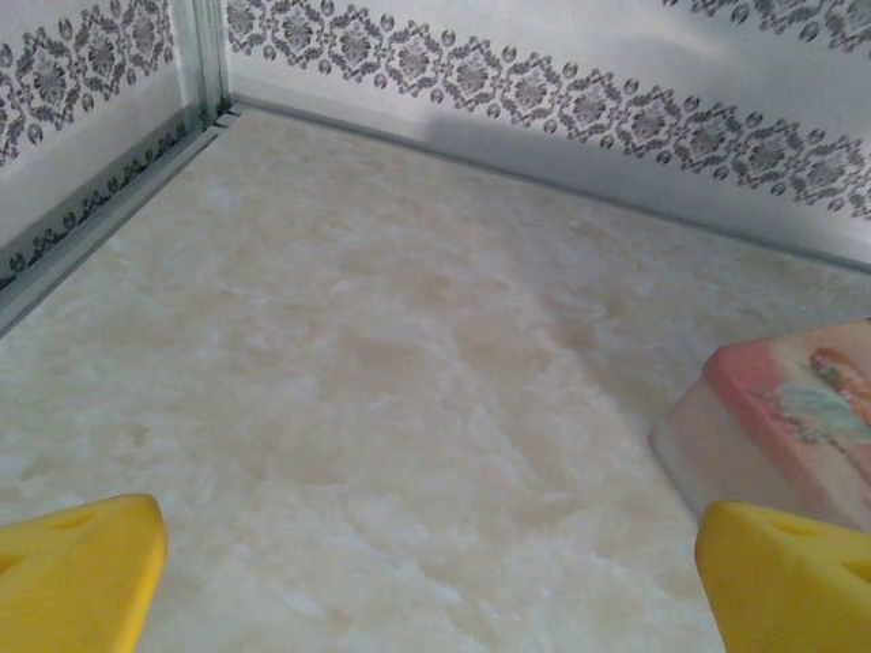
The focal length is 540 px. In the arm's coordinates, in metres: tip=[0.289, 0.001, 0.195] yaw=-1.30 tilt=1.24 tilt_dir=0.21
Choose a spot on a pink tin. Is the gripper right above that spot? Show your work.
Pink tin: at (772, 425)
Where the gripper would land: below the picture
Gap right in the picture ≈ 0.188 m
Gap up in the picture ≈ 0.111 m
Picture right, in the arm's axes = (cos(yaw), sin(yaw)) = (cos(-1.30), sin(-1.30)) = (0.267, -0.964)
Picture up, in the arm's axes = (-sin(yaw), cos(yaw)) = (0.964, 0.267)
Move = gap right × picture right + gap up × picture up = 0.188 × (0.267, -0.964) + 0.111 × (0.964, 0.267) = (0.157, -0.152) m
Target = tip + move = (0.289, 0.001) + (0.157, -0.152) = (0.446, -0.151) m
Distance to move = √(0.157² + (-0.152)²) = 0.219 m
Lined up (within 0.02 m)? 0.219 ≥ 0.02, so no
